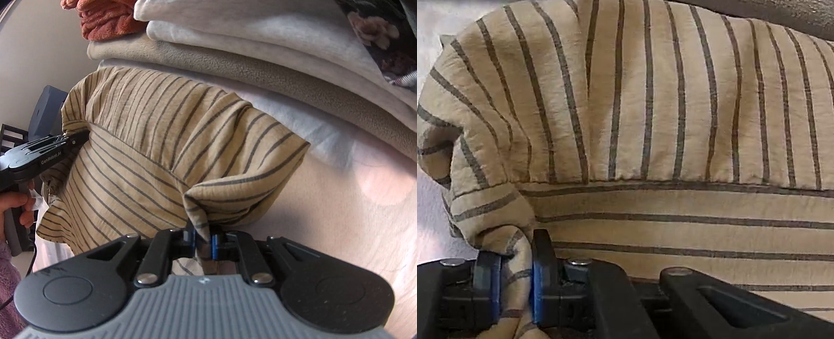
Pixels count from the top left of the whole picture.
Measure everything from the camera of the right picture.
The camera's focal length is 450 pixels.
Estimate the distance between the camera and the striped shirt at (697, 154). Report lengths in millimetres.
150 mm
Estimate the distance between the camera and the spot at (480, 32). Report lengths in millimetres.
135 mm
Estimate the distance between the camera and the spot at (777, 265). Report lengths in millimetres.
139 mm
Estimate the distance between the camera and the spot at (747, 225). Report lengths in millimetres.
143 mm
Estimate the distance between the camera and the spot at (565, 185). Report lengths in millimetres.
143 mm
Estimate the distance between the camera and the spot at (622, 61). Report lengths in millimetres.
157 mm
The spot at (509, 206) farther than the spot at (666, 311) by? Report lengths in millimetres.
24 mm
